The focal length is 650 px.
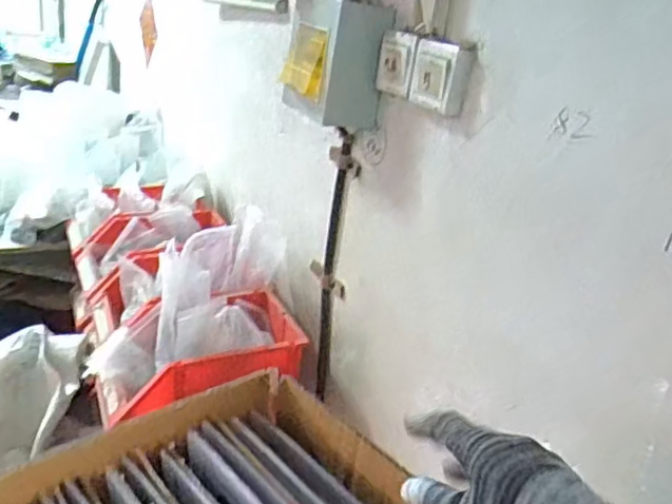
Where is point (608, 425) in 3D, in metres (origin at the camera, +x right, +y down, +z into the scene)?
(0.279, 0.178, 0.666)

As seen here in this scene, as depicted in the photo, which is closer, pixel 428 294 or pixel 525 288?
pixel 525 288

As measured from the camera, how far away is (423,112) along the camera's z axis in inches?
35.33

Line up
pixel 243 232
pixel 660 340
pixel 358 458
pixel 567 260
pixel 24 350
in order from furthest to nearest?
pixel 24 350, pixel 243 232, pixel 567 260, pixel 660 340, pixel 358 458

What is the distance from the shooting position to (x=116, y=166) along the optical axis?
6.018ft

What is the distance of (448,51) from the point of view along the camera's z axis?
79.6 cm

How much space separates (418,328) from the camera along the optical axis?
936mm

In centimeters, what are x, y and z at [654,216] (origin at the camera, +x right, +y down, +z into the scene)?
(29.0, -3.2, 59.2)

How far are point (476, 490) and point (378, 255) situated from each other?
66.4 centimetres

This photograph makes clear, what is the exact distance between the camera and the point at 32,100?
2.175 meters

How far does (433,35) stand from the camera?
0.840 meters

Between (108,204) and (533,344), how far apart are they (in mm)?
1184

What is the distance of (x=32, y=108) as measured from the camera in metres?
2.171

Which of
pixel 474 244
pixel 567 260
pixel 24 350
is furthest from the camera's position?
pixel 24 350

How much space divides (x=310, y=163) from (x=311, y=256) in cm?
17.7

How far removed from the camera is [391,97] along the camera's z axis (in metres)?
0.956

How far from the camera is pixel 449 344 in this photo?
2.882 ft

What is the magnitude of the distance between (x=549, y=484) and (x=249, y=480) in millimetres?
196

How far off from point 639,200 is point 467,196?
25.5 cm

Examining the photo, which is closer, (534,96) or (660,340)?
(660,340)

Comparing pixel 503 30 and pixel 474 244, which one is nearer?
pixel 503 30

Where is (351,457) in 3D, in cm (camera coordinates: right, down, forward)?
(1.2, 15.0, 47.6)

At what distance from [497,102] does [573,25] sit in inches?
5.26
